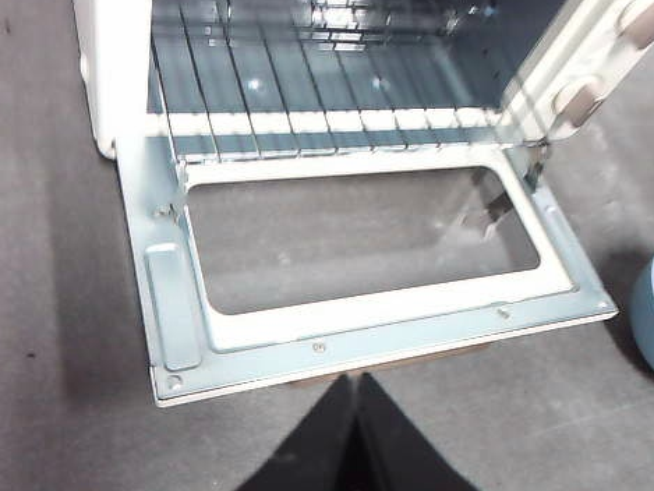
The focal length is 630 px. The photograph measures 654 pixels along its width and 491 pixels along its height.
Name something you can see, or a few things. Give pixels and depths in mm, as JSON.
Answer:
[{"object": "oven", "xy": [374, 28], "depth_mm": 523}, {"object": "lowered door", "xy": [359, 272], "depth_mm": 427}]

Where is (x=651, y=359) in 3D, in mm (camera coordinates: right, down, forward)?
(223, 78, 428)

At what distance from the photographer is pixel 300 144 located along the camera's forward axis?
16.32 inches

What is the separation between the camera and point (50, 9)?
0.477m

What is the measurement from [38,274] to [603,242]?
0.414 m

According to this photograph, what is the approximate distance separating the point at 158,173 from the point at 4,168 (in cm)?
10.0

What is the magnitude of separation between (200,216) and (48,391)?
0.452 feet

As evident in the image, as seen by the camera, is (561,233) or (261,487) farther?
(561,233)

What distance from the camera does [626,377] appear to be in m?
0.441

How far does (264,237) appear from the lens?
421 millimetres

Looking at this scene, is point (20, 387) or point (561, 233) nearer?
point (20, 387)

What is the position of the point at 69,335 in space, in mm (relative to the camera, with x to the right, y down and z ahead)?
(-140, 49, 353)

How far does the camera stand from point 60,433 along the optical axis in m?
0.325

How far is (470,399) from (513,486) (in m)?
0.055

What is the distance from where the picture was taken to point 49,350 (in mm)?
345

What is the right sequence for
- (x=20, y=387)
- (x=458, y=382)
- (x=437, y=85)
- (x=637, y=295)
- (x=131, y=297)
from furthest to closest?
(x=437, y=85)
(x=637, y=295)
(x=458, y=382)
(x=131, y=297)
(x=20, y=387)

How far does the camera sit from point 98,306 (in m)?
0.366

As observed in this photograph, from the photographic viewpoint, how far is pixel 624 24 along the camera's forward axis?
403mm
